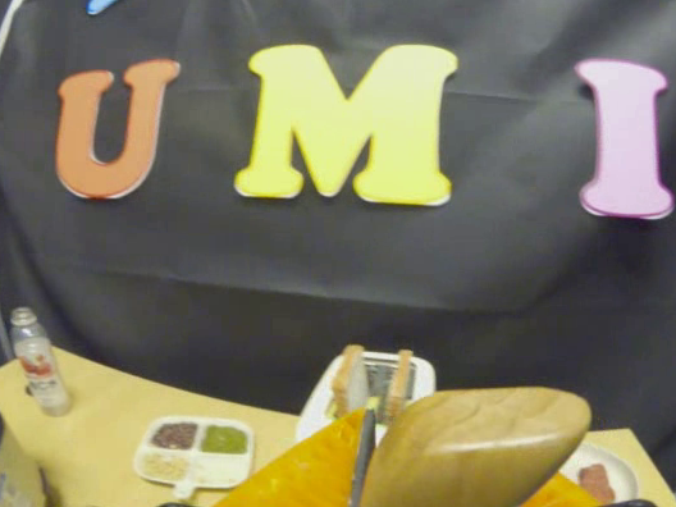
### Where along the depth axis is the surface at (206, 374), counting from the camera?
The depth of the surface at (206, 374) is 743 mm.

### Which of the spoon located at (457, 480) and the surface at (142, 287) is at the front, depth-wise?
The nearer to the camera, of the spoon located at (457, 480) and the surface at (142, 287), is the spoon located at (457, 480).

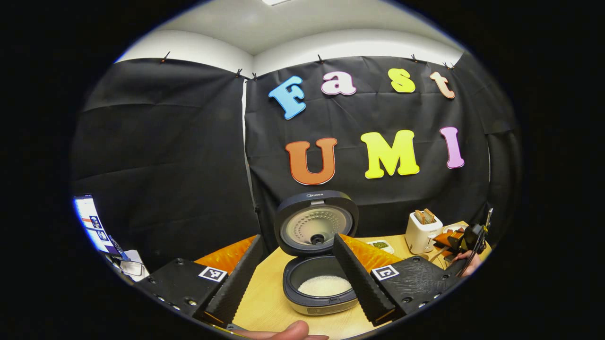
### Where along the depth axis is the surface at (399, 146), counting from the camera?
The depth of the surface at (399, 146) is 691 mm.

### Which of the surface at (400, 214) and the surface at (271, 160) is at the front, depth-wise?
The nearer to the camera, of the surface at (400, 214) and the surface at (271, 160), is the surface at (400, 214).

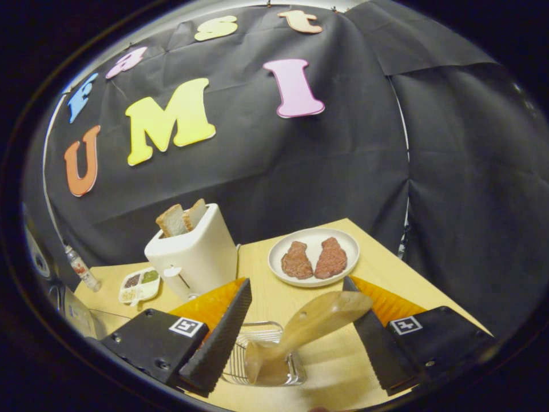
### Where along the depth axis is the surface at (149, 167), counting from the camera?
The depth of the surface at (149, 167) is 538 mm.

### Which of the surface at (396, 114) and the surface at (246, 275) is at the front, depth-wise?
The nearer to the camera, of the surface at (396, 114) and the surface at (246, 275), is the surface at (246, 275).

